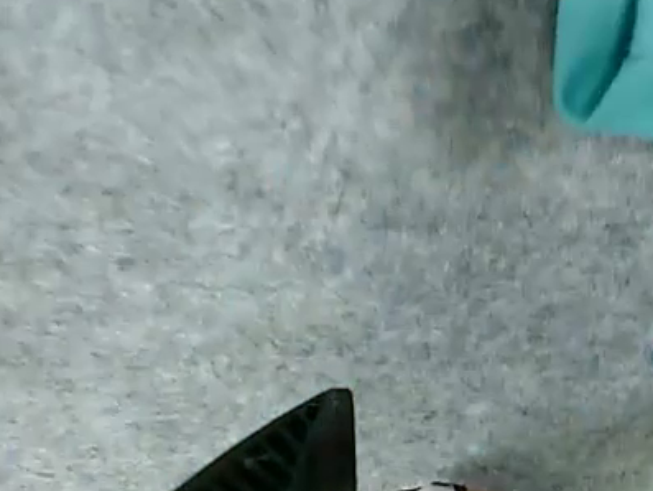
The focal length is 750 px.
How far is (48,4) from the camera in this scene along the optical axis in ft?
0.44

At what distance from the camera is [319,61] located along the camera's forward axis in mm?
143

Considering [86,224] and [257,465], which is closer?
[257,465]

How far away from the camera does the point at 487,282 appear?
0.18 metres

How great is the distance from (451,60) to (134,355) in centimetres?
10.6

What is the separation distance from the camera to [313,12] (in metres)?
0.14

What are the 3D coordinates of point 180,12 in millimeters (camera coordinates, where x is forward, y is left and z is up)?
(136, 25, 41)

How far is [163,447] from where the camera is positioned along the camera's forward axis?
213 millimetres

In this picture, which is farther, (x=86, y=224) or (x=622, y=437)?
(x=622, y=437)

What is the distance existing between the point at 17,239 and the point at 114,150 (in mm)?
32

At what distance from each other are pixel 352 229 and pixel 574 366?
8.0cm

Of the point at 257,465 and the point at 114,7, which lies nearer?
the point at 257,465

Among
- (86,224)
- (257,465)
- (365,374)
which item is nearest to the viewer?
(257,465)

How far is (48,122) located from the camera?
149 mm

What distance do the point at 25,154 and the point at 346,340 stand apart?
0.277 ft

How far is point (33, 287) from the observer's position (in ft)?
0.57

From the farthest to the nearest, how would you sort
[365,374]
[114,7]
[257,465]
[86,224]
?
[365,374], [86,224], [114,7], [257,465]

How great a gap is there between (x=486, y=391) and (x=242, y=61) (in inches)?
4.49

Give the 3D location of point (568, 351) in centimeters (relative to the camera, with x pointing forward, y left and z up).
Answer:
(19.7, -6.5, -2.9)

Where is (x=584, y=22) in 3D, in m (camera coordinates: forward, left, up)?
(0.125, -0.043, 0.037)

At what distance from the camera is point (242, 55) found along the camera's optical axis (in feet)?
0.47

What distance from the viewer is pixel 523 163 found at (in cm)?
15.9
